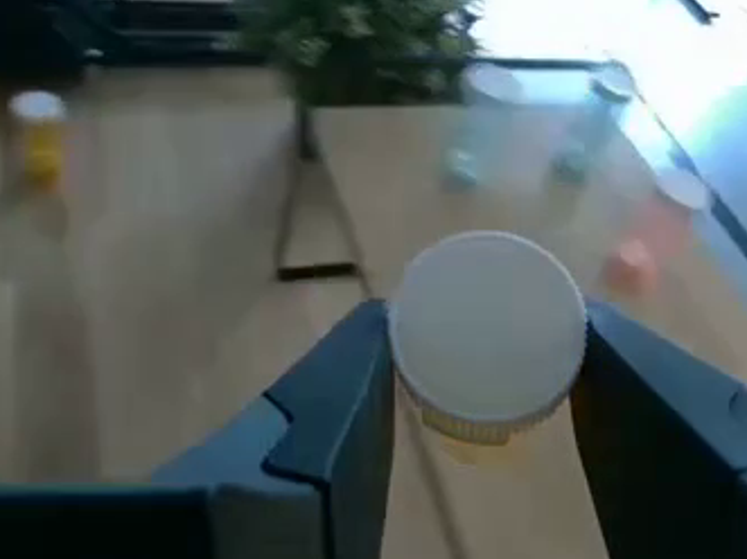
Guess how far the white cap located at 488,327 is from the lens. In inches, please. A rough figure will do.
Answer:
4 inches.
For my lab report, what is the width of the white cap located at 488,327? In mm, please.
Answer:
26 millimetres.
